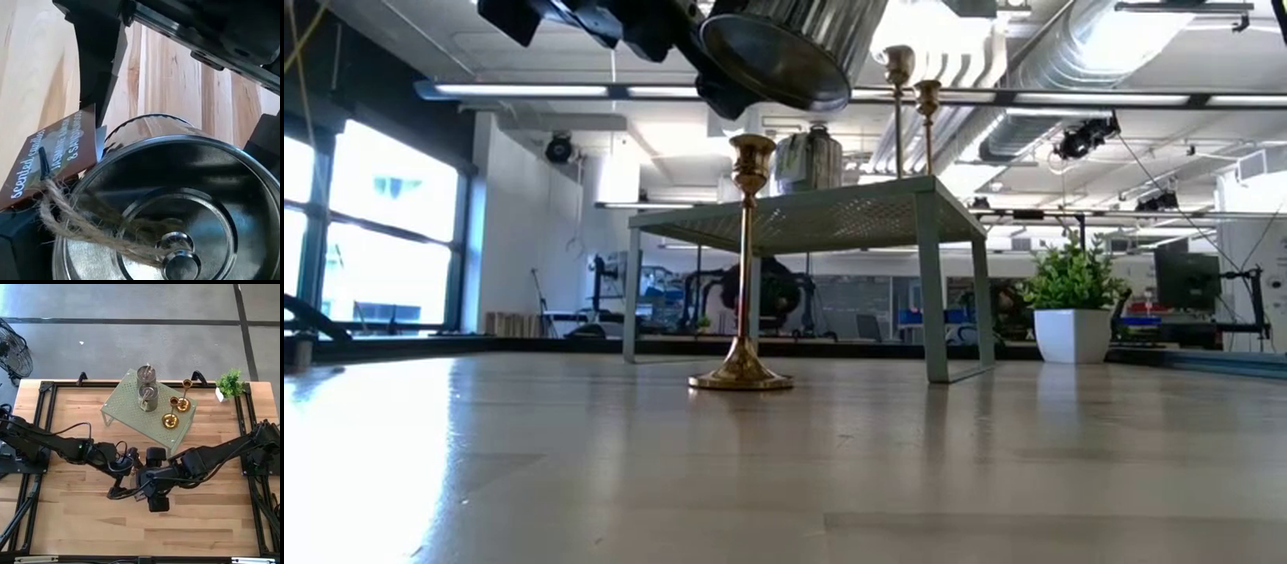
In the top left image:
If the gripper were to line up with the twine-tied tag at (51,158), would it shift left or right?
left

